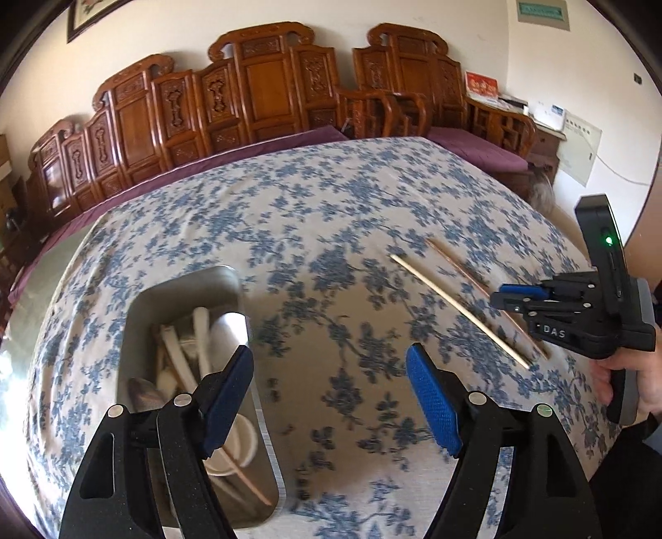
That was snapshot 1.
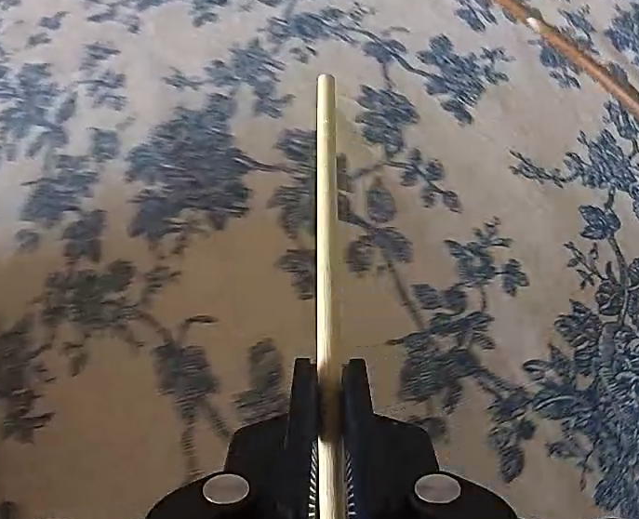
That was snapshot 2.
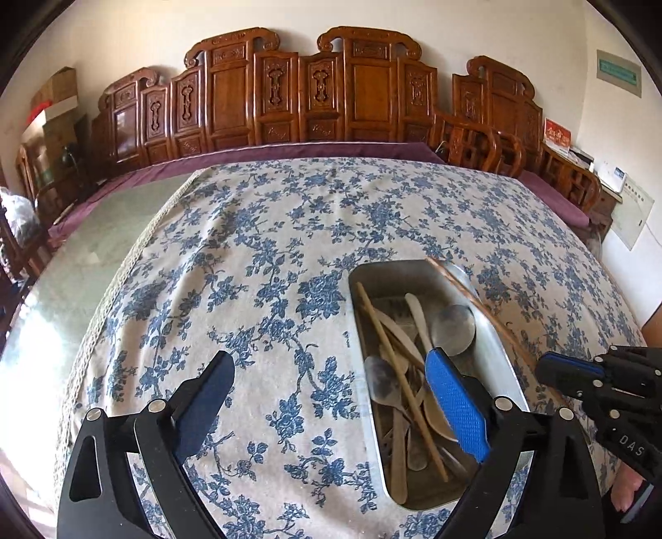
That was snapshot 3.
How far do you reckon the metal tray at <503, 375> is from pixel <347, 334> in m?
approximately 0.153 m
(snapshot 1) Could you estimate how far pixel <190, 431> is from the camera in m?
approximately 0.060 m
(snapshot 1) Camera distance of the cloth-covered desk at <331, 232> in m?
approximately 0.327 m
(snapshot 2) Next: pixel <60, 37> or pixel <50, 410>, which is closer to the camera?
pixel <50, 410>
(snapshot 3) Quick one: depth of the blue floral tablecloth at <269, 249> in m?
approximately 0.337 m
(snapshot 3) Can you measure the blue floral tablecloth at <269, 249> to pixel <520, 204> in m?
approximately 0.604 m
